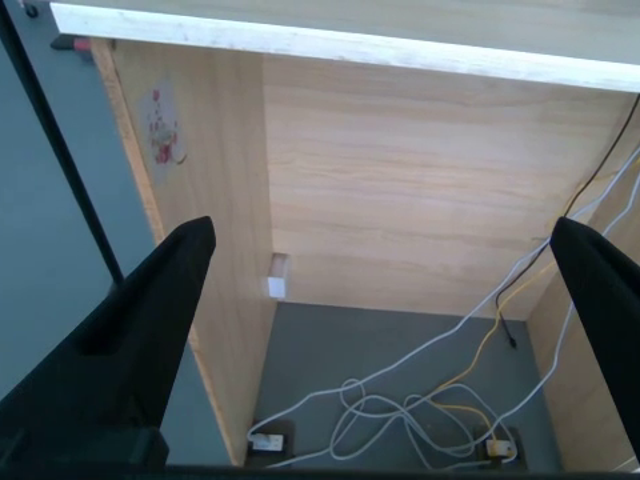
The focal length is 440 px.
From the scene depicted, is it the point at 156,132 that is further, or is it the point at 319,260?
the point at 319,260

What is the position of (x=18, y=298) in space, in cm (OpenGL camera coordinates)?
(-81.9, -16.1, -131.0)

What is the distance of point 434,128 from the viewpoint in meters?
0.898

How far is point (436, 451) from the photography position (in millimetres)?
1059

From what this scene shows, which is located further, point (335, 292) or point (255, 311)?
point (335, 292)

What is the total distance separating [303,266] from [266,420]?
1.280 feet

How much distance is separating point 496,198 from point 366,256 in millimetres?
353

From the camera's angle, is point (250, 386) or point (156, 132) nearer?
point (156, 132)

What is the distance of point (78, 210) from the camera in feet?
4.927

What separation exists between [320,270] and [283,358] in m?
0.253

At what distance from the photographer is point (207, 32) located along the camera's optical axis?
0.873 ft

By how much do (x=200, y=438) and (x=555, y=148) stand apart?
0.991 meters

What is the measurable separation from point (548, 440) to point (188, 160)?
1.080 m

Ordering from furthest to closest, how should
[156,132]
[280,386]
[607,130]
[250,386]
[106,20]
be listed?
[280,386], [250,386], [607,130], [156,132], [106,20]

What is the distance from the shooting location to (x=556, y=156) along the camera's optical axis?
3.000ft

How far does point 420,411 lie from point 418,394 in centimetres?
4.4

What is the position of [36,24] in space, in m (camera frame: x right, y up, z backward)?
(-1.286, 0.983, -2.233)

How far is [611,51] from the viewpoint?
0.887 ft

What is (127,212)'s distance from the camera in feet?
4.899

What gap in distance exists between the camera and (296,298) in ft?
4.283

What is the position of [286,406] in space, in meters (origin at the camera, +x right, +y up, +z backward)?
(-0.082, -0.418, -1.131)

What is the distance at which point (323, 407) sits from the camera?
112.9cm

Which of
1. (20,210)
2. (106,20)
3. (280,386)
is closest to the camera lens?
(106,20)
